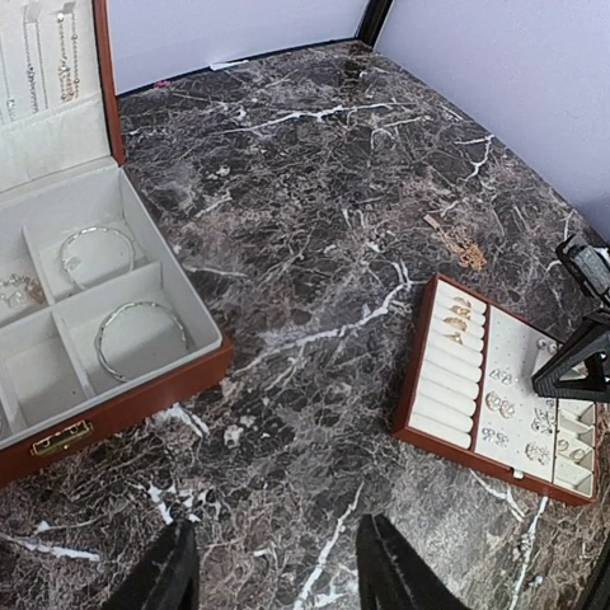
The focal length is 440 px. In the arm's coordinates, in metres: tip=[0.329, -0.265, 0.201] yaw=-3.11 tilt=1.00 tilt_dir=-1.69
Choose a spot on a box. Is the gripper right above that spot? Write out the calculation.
Box: pixel (470, 407)
Going straight down, the gripper lands at: (211, 548)
Error right in the image ~ 0.195 m
Error up in the image ~ 0.097 m
Image right, in the arm's axes = (cos(yaw), sin(yaw)) = (cos(-3.11), sin(-3.11)) = (-1.000, -0.032)
Image up, in the arm's axes = (-sin(yaw), cos(yaw)) = (0.032, -1.000)
Move = error right * image right + error up * image up = 0.195 * (-1.000, -0.032) + 0.097 * (0.032, -1.000) = (-0.192, -0.103) m
New position = tip + move = (0.329, -0.265) + (-0.192, -0.103) = (0.137, -0.368) m
Distance to move = sqrt((-0.192)**2 + (-0.103)**2) = 0.218 m
Lined up (within 0.02 m)? 0.218 >= 0.02, so no
